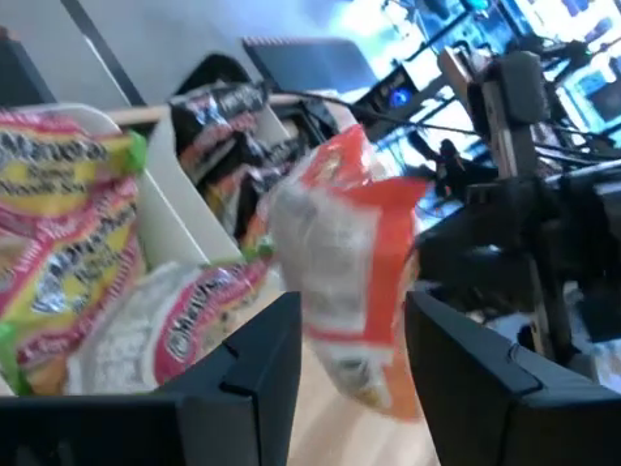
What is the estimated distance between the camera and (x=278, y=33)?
8.228ft

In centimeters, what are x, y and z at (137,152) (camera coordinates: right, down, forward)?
(-12.2, -5.7, 30.0)

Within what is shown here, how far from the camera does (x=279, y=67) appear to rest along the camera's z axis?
2330 millimetres

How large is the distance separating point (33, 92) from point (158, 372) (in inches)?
53.82

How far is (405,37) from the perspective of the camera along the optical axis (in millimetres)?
3377

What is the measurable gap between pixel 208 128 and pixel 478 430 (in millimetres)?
328

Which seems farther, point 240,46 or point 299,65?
point 299,65

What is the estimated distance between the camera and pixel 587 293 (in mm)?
204

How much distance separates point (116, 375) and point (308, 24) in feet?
9.979

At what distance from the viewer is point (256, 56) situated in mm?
2220

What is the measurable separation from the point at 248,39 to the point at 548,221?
2336 millimetres

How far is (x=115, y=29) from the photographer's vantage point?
1.615 metres

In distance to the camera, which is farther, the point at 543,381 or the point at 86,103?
the point at 86,103

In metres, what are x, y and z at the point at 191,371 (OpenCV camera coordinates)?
(-0.018, 0.021, 0.065)

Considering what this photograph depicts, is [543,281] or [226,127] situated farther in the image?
[226,127]

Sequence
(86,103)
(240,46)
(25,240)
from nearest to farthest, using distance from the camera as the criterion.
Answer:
(25,240) → (86,103) → (240,46)

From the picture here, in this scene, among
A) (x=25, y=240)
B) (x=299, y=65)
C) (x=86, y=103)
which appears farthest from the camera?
(x=299, y=65)

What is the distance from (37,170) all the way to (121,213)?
0.055 m

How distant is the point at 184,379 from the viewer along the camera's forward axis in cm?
6.3

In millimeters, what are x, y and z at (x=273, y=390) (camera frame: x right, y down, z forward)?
(-6, 26, 69)

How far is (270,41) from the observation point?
2407 millimetres

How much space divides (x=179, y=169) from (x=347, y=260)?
24.4 cm

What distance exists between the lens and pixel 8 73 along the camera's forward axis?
120.9 centimetres
